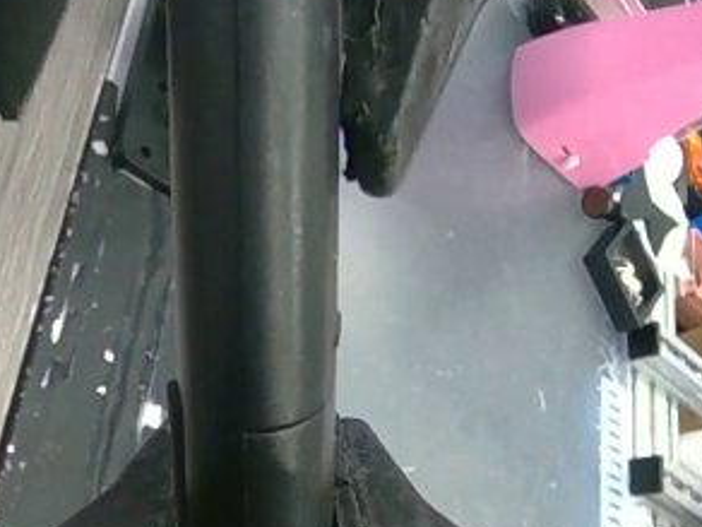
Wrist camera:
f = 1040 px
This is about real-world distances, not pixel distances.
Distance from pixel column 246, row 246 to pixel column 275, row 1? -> Estimated: 1.8 centimeters.
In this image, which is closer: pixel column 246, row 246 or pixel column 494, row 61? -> Pixel column 246, row 246, it seems.
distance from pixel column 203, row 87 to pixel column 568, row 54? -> Roughly 74.7 centimeters.
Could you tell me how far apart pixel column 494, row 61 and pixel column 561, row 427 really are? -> My estimate is 28.2 centimeters.
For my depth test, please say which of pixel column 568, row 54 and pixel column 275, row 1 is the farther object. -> Pixel column 568, row 54 is further away.
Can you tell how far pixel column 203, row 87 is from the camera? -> Looks like 7.8 centimeters.
